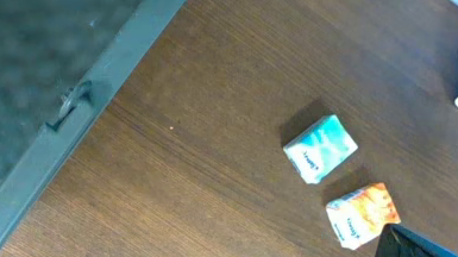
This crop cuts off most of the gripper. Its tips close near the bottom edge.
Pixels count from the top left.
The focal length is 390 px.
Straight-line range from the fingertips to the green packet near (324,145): 400 mm.
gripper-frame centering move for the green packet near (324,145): Right 160 mm; down 168 mm.
